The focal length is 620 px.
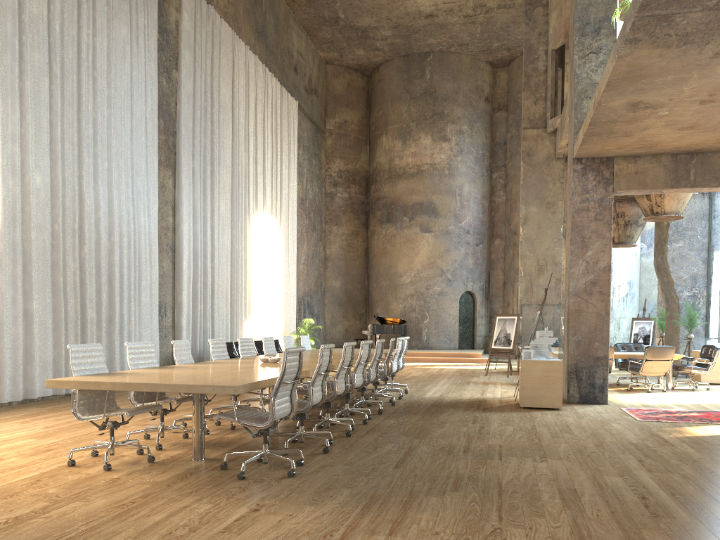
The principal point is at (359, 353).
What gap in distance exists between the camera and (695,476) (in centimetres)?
502

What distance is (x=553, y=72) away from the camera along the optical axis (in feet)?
52.7

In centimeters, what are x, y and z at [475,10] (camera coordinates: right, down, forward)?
(379, -1122, 2023)

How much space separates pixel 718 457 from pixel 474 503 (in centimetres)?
303

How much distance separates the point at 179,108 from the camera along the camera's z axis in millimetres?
13283

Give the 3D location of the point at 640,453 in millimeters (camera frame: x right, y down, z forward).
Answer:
(2678, 959, 5906)

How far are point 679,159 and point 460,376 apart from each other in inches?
282

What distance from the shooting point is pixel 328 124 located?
80.5 ft

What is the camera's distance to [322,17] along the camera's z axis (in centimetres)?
2077

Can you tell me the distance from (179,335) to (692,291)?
12.3 metres

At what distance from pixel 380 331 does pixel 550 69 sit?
1016 centimetres

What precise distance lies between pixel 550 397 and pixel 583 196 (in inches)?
128

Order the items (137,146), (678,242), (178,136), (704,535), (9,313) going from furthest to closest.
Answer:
1. (678,242)
2. (178,136)
3. (137,146)
4. (9,313)
5. (704,535)

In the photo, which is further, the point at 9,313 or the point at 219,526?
the point at 9,313

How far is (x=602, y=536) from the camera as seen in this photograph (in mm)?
3537

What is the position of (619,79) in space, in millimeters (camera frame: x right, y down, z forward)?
(2767, -2923, 6582)

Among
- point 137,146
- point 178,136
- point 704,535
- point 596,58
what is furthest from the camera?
point 178,136

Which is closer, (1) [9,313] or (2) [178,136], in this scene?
(1) [9,313]

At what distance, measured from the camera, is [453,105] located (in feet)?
76.7

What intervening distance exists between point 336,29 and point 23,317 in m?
17.0

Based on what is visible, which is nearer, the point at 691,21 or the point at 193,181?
the point at 691,21

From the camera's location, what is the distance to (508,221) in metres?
24.4

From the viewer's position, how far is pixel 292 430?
23.1 feet
